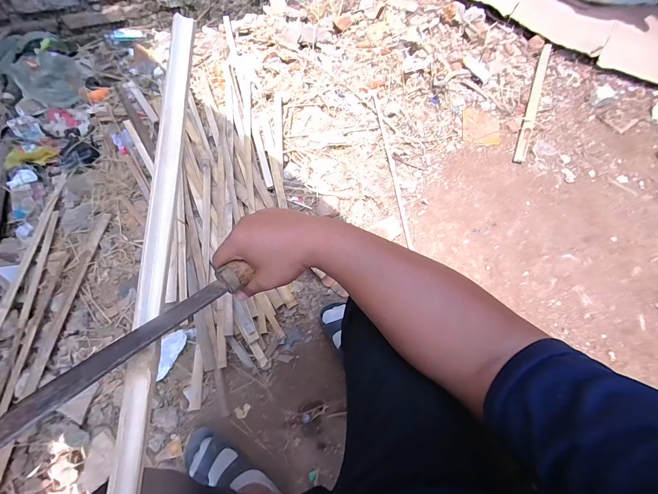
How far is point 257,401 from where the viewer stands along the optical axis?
0.727 meters

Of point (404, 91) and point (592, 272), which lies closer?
point (592, 272)

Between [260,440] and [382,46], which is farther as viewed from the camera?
[382,46]

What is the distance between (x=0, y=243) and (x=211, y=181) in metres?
0.609

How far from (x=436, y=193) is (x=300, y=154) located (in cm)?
44.6

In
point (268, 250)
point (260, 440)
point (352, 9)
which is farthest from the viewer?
point (352, 9)

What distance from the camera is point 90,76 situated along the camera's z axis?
3.611 feet

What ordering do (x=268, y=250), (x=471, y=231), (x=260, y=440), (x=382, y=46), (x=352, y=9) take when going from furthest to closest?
(x=352, y=9) → (x=382, y=46) → (x=471, y=231) → (x=260, y=440) → (x=268, y=250)

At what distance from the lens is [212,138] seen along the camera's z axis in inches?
39.36

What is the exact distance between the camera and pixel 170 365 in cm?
71.9

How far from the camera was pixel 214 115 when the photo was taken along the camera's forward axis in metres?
1.027

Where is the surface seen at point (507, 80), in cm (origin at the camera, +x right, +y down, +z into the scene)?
(67.4, -63.0, 113.6)

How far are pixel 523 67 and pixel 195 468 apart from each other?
1645 millimetres

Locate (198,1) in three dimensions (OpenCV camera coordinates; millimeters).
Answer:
(-500, -938, 1148)

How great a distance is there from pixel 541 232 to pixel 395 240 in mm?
418

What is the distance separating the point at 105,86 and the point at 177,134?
1.068m

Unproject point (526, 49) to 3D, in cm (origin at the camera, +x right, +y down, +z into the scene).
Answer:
(78.9, -78.7, 119.7)

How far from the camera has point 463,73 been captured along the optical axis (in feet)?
3.688

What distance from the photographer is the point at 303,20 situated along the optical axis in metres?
1.226

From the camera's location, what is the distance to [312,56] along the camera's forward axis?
3.732ft

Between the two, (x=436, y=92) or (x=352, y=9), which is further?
(x=352, y=9)

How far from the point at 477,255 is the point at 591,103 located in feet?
2.686

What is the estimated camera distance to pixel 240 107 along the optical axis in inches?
40.55
